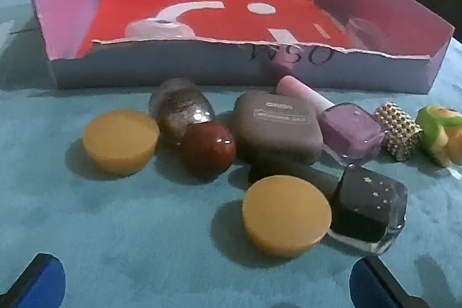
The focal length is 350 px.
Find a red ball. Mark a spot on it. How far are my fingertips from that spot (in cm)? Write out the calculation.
Where the fingertips would meet: pixel (204, 251), depth ≈ 13.1 cm
Red ball: pixel (207, 145), depth ≈ 16.2 cm
Forward = object depth - fingertip depth = 16.2 - 13.1 = 3.1 cm
Right of the fingertips ≈ 0.1 cm
Down from the fingertips ≈ -4.1 cm
Straight-line distance = √(forward² + right² + down²) = √(3.1² + 0.1² + (-4.1)²) = 5.1 cm
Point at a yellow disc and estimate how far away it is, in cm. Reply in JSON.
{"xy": [286, 215], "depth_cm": 13.9}
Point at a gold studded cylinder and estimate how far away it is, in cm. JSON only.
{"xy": [404, 132], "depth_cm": 19.0}
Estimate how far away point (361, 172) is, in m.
0.158
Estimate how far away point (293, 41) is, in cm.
31.2
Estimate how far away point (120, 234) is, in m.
0.144
